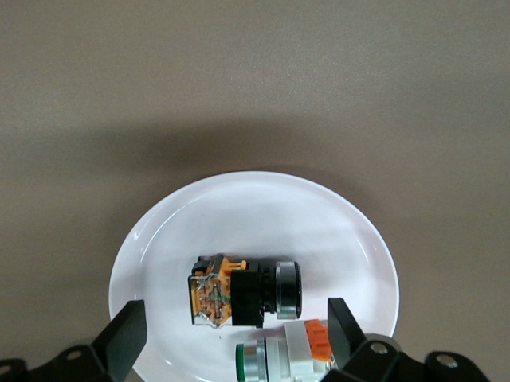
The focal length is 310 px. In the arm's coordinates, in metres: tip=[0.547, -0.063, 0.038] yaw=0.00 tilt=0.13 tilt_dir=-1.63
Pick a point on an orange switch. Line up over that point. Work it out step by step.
Orange switch: pixel (243, 293)
Spot straight below the gripper: (238, 286)
Gap right in the picture ≈ 0.003 m
Gap up in the picture ≈ -0.004 m
Picture right, in the arm's axes = (cos(yaw), sin(yaw)) = (cos(0.00), sin(0.00)) = (1.000, 0.000)
Picture up, in the arm's axes = (-sin(yaw), cos(yaw)) = (0.000, 1.000)
Move = gap right × picture right + gap up × picture up = 0.003 × (1.000, 0.000) + (-0.004) × (0.000, 1.000) = (0.003, -0.004) m
Target = tip + move = (0.547, -0.063) + (0.003, -0.004) = (0.550, -0.067) m
Distance to move = √(0.003² + (-0.004)²) = 0.005 m
Lined up before the move (within 0.02 m)? 0.005 < 0.02, so yes
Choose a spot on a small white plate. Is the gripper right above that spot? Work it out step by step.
Small white plate: pixel (239, 212)
Spot straight below the gripper: (238, 286)
Gap right in the picture ≈ 0.001 m
Gap up in the picture ≈ 0.038 m
Picture right, in the arm's axes = (cos(yaw), sin(yaw)) = (cos(0.00), sin(0.00)) = (1.000, 0.000)
Picture up, in the arm's axes = (-sin(yaw), cos(yaw)) = (0.000, 1.000)
Move = gap right × picture right + gap up × picture up = 0.001 × (1.000, 0.000) + 0.038 × (0.000, 1.000) = (0.001, 0.038) m
Target = tip + move = (0.547, -0.063) + (0.001, 0.038) = (0.548, -0.025) m
Distance to move = √(0.001² + 0.038²) = 0.038 m
Lined up (within 0.02 m)? 0.038 ≥ 0.02, so no
